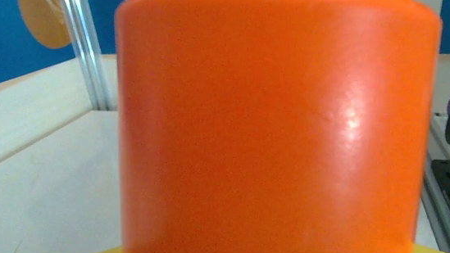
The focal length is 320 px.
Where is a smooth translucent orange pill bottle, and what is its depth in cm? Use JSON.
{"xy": [278, 55], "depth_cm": 4.7}
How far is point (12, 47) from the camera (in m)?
0.61
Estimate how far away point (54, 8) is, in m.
0.70
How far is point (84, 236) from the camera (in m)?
0.40
